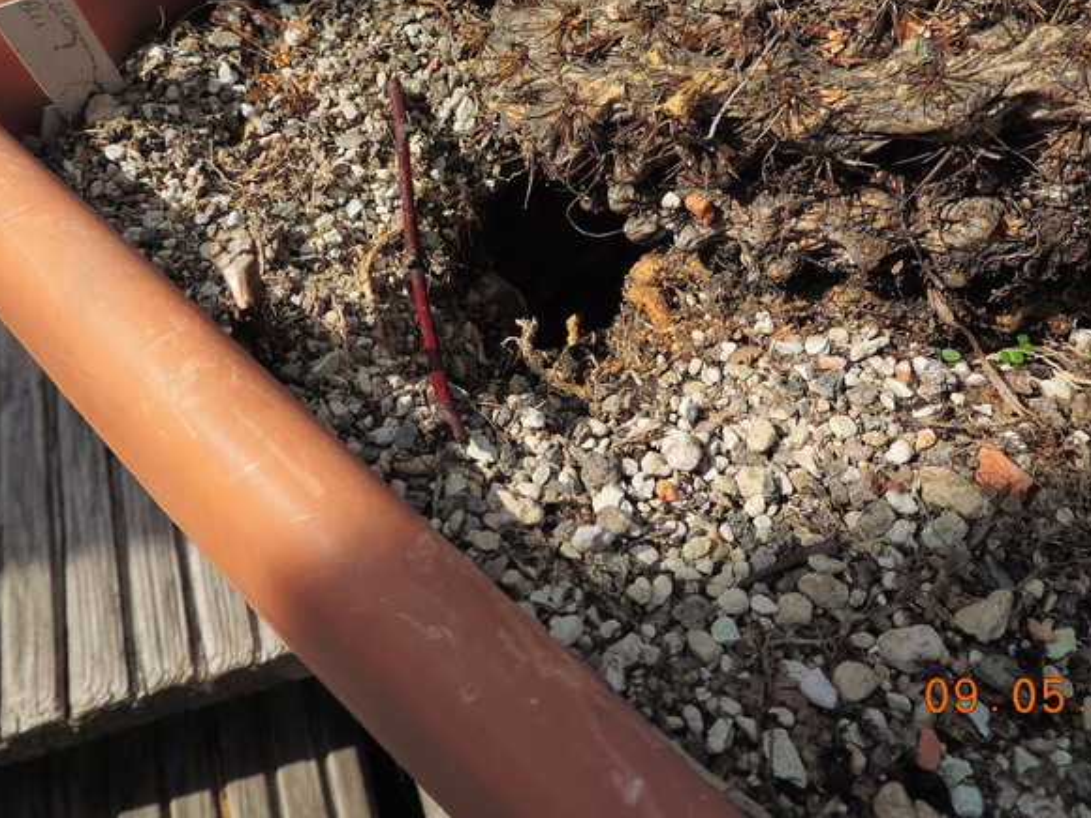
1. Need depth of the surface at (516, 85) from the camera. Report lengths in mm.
376mm.
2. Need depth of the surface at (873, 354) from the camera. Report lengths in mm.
366mm.
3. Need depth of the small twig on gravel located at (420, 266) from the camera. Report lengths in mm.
374mm.
